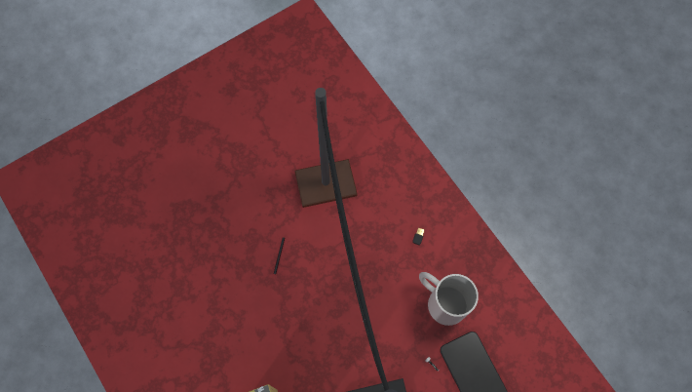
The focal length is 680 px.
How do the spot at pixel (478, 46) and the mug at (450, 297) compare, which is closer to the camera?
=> the mug at (450, 297)
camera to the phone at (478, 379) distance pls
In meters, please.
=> 1.20 m
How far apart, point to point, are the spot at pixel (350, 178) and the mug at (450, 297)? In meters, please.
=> 0.29 m
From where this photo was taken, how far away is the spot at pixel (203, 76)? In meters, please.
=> 1.40 m
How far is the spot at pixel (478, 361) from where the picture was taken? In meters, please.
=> 1.21 m
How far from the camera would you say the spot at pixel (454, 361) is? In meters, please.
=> 1.21 m
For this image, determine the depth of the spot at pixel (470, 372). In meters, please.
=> 1.20 m
